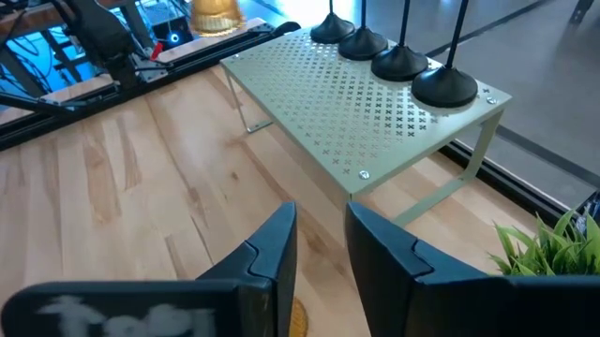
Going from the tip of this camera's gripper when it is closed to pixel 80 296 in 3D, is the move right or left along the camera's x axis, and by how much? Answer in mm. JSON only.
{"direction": "left", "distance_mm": 35}

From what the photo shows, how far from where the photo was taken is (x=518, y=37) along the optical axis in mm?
2191

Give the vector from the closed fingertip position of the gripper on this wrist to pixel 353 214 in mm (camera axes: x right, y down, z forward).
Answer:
(7, -4, -14)

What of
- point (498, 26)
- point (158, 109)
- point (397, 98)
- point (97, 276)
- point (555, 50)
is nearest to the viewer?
point (397, 98)

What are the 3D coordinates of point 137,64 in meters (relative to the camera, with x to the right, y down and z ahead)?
(-0.366, -0.241, 0.699)

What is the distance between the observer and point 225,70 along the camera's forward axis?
44.8 centimetres

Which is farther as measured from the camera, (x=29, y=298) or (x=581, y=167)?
(x=581, y=167)

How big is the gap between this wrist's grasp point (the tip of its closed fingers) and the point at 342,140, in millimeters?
205

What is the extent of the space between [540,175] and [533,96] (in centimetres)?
63.4

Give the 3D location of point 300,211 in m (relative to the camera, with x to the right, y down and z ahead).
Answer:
(0.006, 0.059, 0.420)

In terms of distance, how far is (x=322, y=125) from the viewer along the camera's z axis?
1.069 ft

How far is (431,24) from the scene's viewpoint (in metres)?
2.511

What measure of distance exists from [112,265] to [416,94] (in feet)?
1.422

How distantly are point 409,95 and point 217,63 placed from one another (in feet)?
1.782

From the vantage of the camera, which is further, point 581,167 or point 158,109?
point 581,167

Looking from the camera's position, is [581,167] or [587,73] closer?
[581,167]

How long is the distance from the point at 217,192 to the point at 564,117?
6.446 feet

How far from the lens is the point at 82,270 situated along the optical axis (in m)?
0.401

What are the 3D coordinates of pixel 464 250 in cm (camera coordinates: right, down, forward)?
(19.6, 9.6, 35.2)

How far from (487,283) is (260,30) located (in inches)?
33.76

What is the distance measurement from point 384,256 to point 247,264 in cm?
3.2

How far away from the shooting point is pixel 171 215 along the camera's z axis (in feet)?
1.457

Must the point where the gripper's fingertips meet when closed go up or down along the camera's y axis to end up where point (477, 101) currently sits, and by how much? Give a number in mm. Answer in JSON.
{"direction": "up", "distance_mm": 89}

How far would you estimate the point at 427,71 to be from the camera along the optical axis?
0.340 m

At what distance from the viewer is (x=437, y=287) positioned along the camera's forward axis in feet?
0.174

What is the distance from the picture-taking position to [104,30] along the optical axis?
578 mm

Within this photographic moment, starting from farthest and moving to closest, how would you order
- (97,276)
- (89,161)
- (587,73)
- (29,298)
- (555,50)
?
(555,50) > (587,73) > (89,161) > (97,276) > (29,298)
